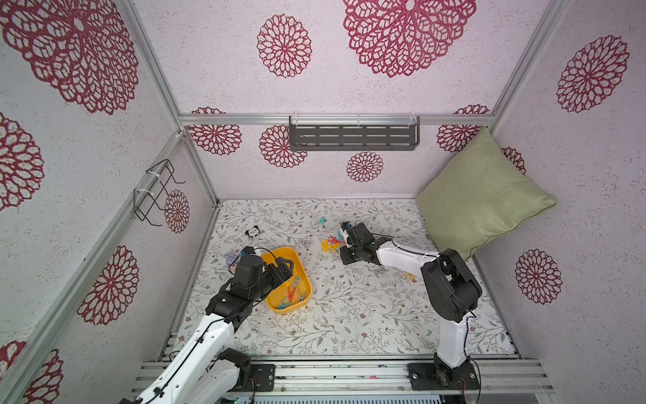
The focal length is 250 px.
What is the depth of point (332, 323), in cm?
86.6
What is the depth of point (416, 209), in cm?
120.4
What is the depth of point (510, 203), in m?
0.787
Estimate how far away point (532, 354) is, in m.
0.811
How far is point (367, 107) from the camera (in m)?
0.940
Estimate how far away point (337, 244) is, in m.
1.065
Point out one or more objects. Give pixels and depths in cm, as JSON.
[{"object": "green pillow", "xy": [482, 194], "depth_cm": 86.5}, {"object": "black white plush toy", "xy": [252, 232], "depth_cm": 109.0}]
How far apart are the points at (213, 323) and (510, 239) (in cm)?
96.8
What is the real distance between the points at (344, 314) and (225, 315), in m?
0.468
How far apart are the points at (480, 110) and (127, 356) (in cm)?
144.5
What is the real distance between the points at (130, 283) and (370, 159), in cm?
99.1
